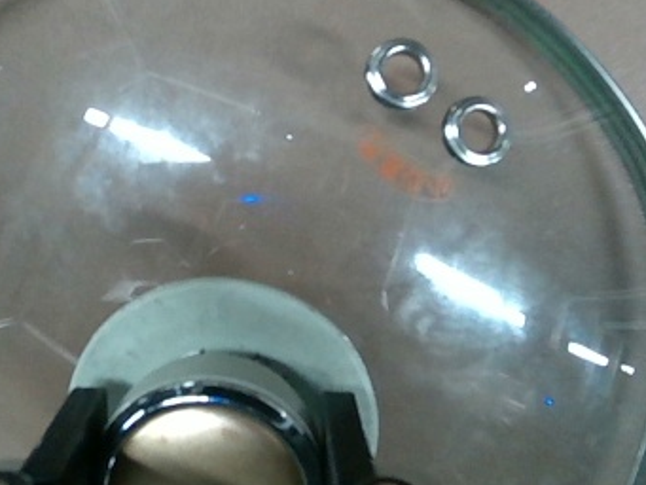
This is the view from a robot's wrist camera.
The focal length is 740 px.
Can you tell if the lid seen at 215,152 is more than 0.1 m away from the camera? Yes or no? Yes
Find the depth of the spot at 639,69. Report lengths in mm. 197 mm
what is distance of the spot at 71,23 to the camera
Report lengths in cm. 18.1 cm
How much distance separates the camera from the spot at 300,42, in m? 0.183 m
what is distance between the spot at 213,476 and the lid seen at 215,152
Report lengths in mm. 86 mm
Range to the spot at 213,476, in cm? 13.8 cm
